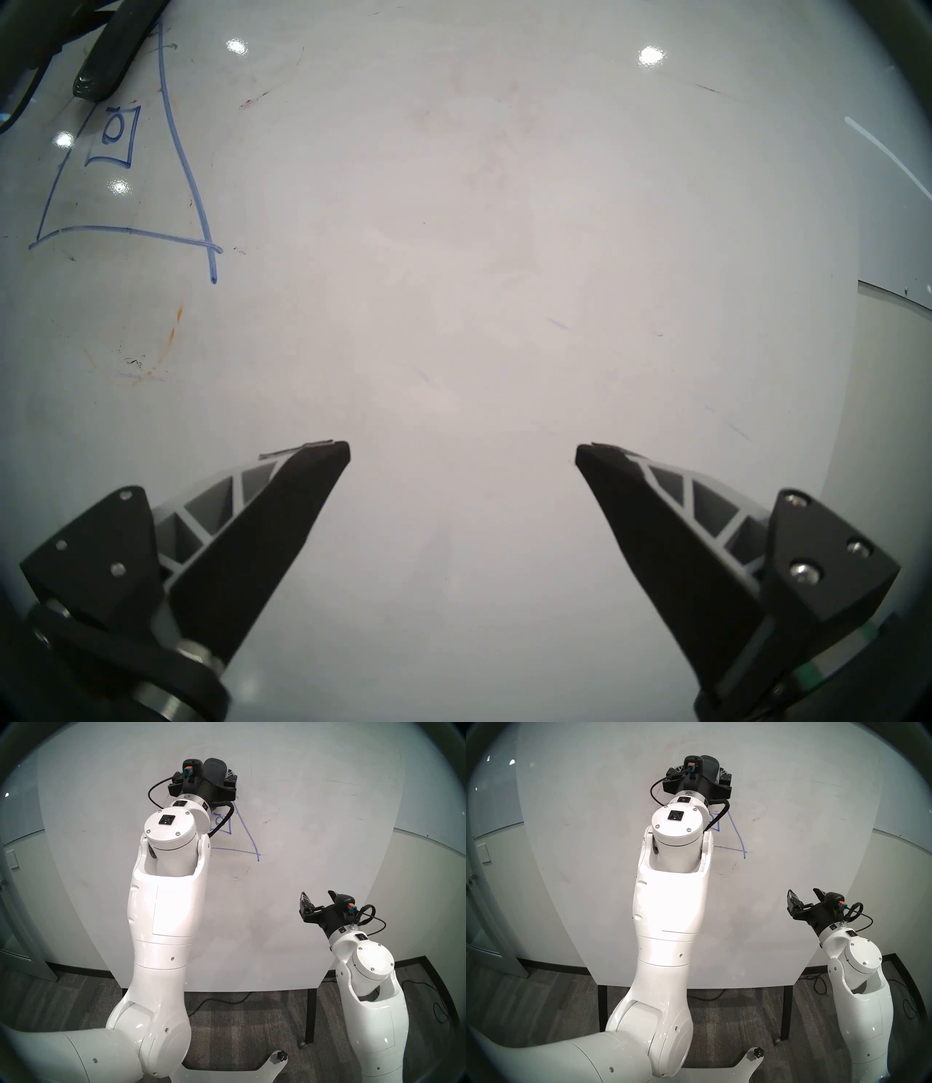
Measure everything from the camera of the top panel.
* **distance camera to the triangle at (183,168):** 20.2 centimeters.
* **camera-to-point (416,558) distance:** 22.2 centimeters.
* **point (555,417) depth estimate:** 21.1 centimeters.
